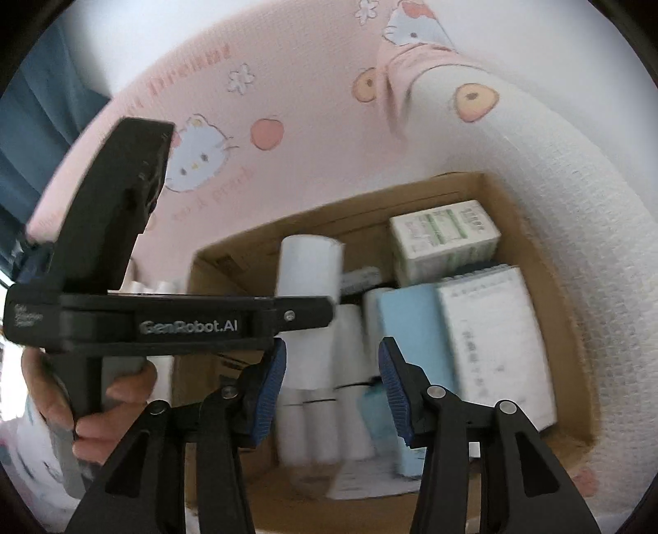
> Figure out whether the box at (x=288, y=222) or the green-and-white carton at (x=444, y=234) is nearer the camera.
green-and-white carton
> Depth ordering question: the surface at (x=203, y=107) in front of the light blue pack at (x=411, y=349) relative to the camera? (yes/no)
no
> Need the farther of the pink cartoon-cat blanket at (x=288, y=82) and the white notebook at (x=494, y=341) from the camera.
pink cartoon-cat blanket
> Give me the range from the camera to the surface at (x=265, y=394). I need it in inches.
3.2
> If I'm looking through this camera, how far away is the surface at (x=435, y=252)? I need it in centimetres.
18.0
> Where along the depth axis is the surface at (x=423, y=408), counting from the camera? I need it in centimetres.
7.2
